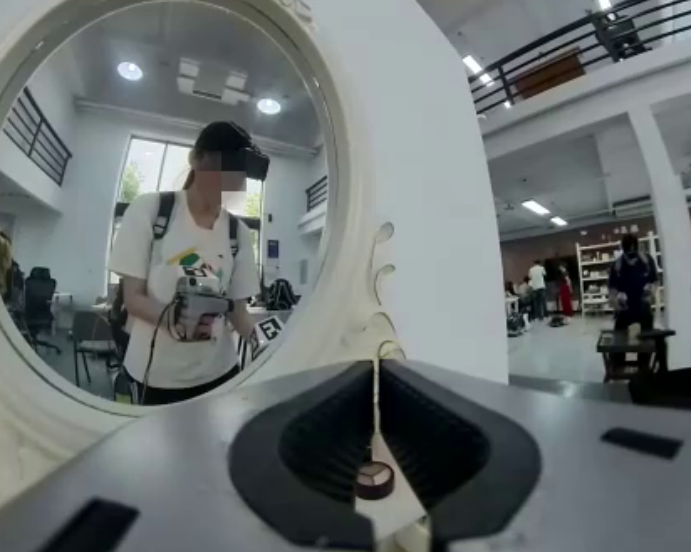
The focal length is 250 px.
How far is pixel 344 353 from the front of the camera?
32.0 cm

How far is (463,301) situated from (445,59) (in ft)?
2.76

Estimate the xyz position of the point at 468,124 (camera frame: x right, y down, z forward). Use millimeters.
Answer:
(415, -505, 695)

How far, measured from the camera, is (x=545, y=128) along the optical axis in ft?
5.55

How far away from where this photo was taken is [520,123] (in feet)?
6.13

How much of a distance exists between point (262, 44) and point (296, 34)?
0.06m

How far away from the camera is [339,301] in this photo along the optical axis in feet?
1.01

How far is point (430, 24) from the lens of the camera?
0.64 m

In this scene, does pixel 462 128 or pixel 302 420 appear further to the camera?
pixel 462 128

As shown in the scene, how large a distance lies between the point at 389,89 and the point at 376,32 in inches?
6.75

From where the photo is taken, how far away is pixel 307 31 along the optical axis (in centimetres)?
27.3

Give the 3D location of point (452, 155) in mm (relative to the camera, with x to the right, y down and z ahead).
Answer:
(276, -311, 571)

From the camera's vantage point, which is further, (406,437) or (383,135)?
(383,135)

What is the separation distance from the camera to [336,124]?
33.1 centimetres

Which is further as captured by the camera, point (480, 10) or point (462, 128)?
point (480, 10)

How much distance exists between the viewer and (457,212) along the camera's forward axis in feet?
1.80

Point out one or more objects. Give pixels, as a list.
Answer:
- oval mirror (153,190)

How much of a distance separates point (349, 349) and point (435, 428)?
255 mm
